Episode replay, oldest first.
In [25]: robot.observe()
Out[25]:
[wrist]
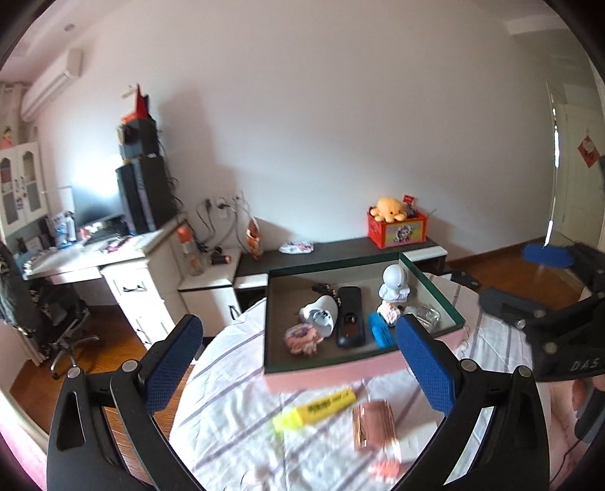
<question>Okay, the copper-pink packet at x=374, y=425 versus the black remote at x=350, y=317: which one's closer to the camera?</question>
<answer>the copper-pink packet</answer>
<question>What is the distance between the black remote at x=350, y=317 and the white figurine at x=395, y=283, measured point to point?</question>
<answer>approx. 101 mm</answer>
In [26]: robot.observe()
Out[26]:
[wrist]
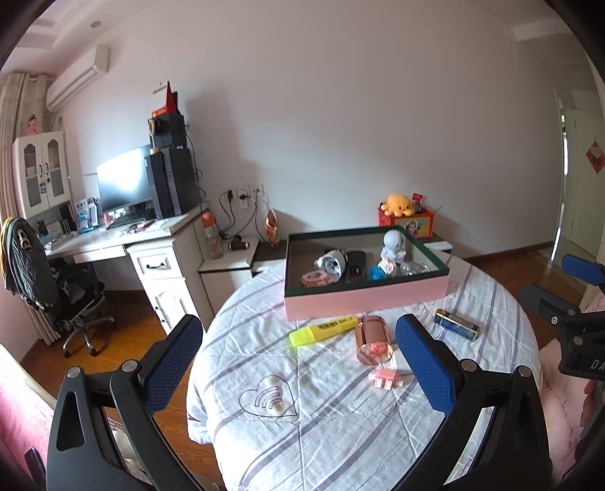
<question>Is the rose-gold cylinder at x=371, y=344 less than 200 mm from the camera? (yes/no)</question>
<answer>no</answer>
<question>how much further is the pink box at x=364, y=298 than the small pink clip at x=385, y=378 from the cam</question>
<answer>approx. 128 mm</answer>
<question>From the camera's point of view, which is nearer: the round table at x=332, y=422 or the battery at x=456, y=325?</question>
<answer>the round table</answer>
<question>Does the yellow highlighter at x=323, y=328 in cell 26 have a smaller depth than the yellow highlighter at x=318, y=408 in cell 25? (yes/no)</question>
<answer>no</answer>
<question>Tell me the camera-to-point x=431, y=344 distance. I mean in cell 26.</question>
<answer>approx. 78 mm</answer>
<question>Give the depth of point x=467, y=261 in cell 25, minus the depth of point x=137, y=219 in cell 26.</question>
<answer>435 mm</answer>
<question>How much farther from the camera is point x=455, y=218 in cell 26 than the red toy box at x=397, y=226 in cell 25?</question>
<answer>282 mm</answer>
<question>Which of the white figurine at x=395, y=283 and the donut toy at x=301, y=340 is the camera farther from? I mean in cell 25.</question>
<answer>the white figurine</answer>
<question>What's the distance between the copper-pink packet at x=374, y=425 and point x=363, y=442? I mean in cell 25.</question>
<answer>approx. 22 mm</answer>
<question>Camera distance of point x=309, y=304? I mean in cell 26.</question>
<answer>approx. 349 mm</answer>
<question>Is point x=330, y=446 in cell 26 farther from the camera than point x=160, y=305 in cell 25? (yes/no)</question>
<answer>no</answer>
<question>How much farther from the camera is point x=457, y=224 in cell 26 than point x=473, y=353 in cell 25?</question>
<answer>1275 mm</answer>
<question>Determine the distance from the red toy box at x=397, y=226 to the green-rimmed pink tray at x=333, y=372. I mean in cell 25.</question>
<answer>approx. 1138 mm</answer>
